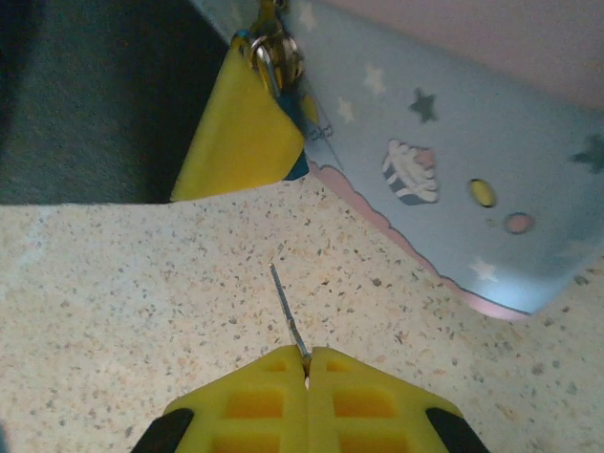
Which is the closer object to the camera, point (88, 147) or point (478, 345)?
point (88, 147)

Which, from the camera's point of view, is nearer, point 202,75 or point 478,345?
point 202,75

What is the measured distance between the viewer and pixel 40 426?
20.0 centimetres

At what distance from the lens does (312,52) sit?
0.320 feet

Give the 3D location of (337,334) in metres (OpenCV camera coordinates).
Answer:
(0.015, 0.045, 0.154)

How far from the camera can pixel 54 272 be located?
25.0cm

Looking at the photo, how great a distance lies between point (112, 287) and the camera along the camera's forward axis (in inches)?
8.71

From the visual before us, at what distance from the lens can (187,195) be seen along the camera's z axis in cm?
8.5

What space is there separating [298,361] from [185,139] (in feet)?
0.178

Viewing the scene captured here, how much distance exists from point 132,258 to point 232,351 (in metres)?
0.096

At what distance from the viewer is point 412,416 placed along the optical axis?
0.201ft

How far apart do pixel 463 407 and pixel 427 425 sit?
0.082m

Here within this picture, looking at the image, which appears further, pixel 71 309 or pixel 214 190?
pixel 71 309

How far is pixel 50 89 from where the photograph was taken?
0.064m

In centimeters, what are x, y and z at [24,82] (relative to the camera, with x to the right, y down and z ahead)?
(-4.6, -2.4, 6.2)

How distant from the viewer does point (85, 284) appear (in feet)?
0.763

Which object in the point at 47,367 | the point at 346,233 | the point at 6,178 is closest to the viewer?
the point at 6,178

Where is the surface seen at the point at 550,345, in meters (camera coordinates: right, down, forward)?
(0.083, 0.040, 0.123)

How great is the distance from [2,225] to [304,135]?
30.9cm

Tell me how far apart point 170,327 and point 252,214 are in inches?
2.83

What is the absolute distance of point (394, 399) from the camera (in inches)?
2.63

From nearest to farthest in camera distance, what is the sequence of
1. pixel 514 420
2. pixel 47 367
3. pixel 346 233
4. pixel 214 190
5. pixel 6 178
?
pixel 6 178, pixel 214 190, pixel 514 420, pixel 346 233, pixel 47 367
